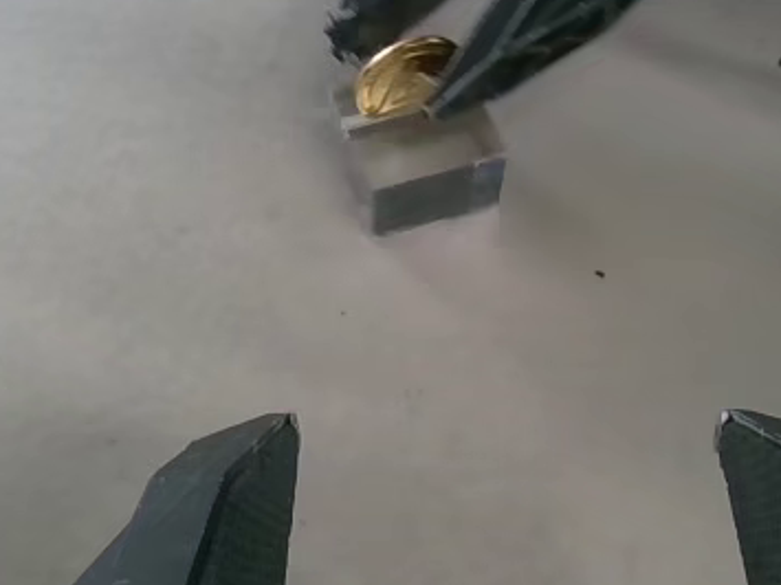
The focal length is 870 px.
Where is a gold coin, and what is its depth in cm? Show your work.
Pixel: (397, 82)
Endpoints: (355, 86), (445, 66)
Apparent size = √((445 − 355)² + (86 − 66)²) = 92 px
True size ≈ 1.9 cm
Distance from the camera = focal length × true size / apparent size = 870 × 1.9 / 92 = 18.0 cm
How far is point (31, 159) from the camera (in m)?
0.17
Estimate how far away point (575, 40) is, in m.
0.17
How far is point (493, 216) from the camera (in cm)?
16.8
